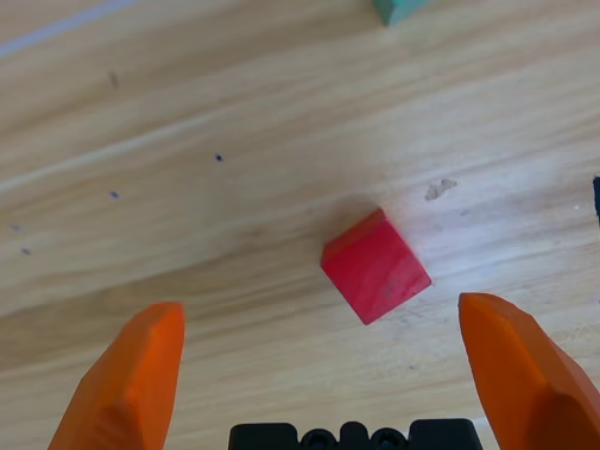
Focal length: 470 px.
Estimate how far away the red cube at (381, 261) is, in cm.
22.7
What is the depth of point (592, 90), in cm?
23.0
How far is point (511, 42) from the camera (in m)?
0.23
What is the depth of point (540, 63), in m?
0.23
